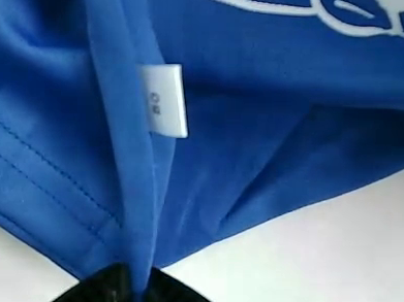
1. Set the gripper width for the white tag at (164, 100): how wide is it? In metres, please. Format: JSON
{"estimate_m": 0.012}
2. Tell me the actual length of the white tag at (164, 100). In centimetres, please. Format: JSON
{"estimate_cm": 2.1}
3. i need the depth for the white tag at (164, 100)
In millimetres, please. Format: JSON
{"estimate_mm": 140}
